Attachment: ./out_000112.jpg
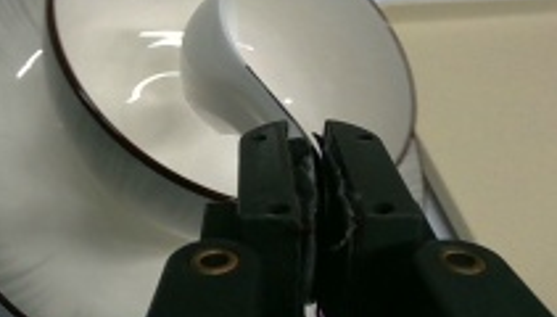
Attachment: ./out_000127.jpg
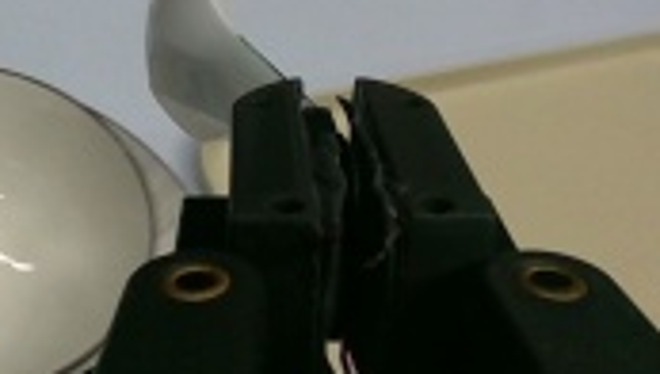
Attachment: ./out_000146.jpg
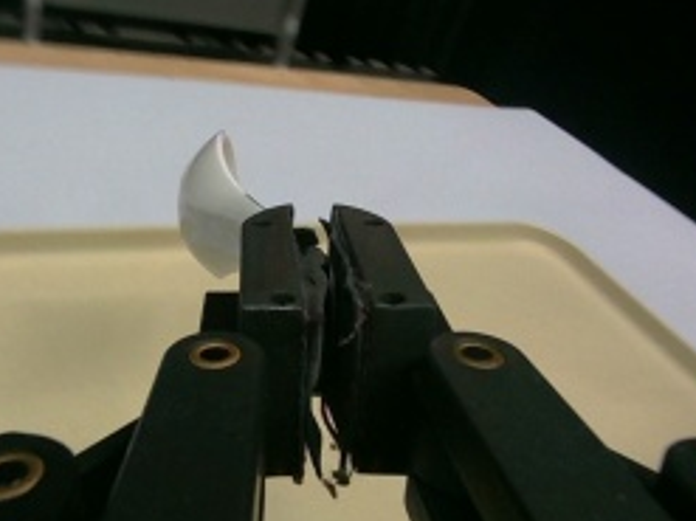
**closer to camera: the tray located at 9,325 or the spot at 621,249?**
tray located at 9,325

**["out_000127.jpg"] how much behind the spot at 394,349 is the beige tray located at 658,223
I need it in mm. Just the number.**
373

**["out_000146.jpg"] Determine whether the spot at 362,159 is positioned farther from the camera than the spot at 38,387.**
yes

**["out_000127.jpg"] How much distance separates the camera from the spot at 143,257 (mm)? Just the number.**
243

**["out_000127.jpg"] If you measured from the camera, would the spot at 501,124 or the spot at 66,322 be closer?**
spot at 66,322

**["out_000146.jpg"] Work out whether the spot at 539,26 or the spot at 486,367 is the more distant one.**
spot at 539,26

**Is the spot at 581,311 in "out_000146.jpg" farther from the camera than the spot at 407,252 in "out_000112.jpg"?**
yes

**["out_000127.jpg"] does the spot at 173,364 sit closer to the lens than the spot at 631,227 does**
yes

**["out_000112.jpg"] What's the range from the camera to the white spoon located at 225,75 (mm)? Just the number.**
140

